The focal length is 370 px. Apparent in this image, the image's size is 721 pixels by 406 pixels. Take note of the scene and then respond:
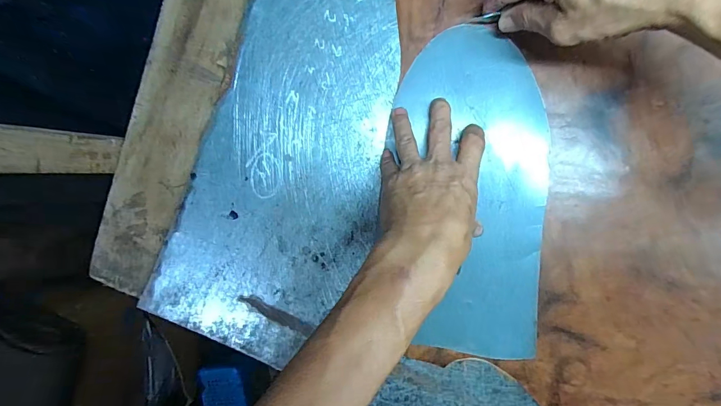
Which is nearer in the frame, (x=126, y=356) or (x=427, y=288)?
(x=427, y=288)

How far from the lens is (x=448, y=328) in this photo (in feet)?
1.218

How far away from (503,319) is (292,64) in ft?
1.067

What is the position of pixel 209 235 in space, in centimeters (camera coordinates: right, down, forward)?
(-15.9, 3.4, 39.1)

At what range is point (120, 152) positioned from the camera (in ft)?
1.296

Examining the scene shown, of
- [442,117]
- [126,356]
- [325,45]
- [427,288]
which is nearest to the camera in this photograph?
[427,288]

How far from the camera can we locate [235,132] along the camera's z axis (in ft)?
1.238

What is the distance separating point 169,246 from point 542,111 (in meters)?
0.397

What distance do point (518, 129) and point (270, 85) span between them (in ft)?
0.797

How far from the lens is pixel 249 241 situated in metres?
0.390

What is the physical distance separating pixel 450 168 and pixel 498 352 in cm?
20.0

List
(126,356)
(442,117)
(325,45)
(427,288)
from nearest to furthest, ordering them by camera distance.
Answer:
(427,288)
(442,117)
(325,45)
(126,356)

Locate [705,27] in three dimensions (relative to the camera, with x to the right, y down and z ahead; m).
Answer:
(0.200, -0.102, 0.214)

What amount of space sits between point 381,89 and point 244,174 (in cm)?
16.3

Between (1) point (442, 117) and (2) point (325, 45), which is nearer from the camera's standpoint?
(1) point (442, 117)

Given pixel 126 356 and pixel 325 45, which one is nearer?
pixel 325 45

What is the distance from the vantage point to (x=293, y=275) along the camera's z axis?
388 millimetres

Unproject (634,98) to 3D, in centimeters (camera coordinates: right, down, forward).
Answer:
(24.4, -9.4, 33.0)

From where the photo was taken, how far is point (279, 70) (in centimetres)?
36.7

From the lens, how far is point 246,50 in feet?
1.211

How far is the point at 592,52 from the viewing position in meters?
0.331

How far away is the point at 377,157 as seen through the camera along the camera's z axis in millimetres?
367

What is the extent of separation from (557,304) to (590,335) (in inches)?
1.70
